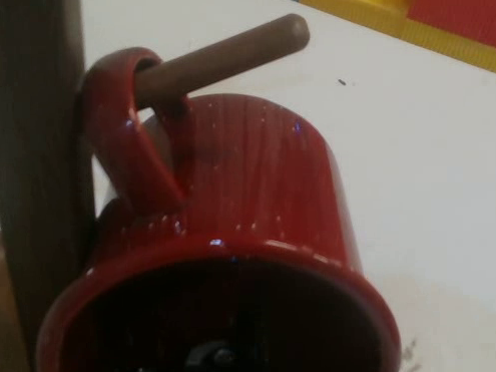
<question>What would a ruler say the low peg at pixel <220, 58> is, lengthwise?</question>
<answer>4.8 cm.</answer>
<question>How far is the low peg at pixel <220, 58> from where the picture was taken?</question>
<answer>15.8 cm.</answer>
